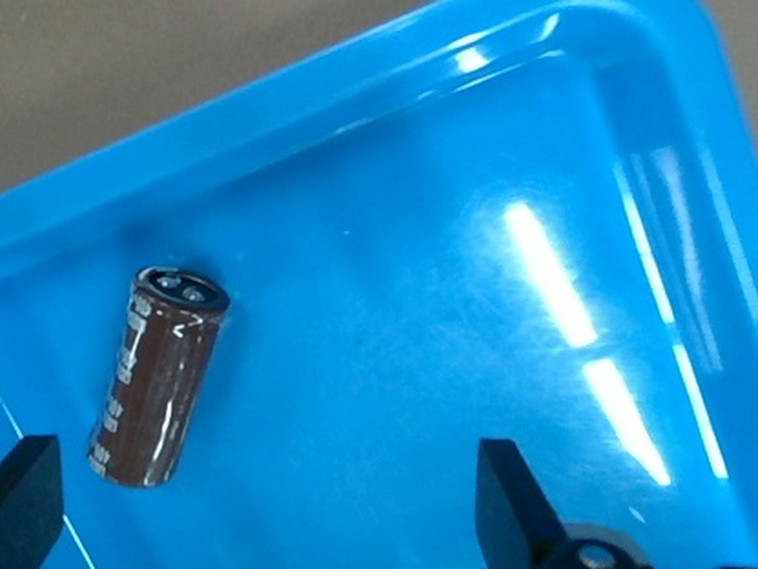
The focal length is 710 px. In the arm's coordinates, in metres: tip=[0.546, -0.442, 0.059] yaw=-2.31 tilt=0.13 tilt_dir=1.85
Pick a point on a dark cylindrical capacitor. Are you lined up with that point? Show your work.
Dark cylindrical capacitor: pixel (175, 310)
Spot straight below the gripper: (294, 365)
Gap right in the image ≈ -0.030 m
Gap up in the image ≈ 0.027 m
Image right, in the arm's axes = (cos(yaw), sin(yaw)) = (cos(-2.31), sin(-2.31)) = (-0.674, -0.739)
Image up, in the arm's axes = (-sin(yaw), cos(yaw)) = (0.739, -0.674)
Move = gap right × image right + gap up × image up = -0.030 × (-0.674, -0.739) + 0.027 × (0.739, -0.674) = (0.040, 0.004) m
New position = tip + move = (0.546, -0.442) + (0.040, 0.004) = (0.586, -0.438) m
Length of the move = √(0.040² + 0.004²) = 0.040 m
Lined up (within 0.02 m)? 0.040 ≥ 0.02, so no
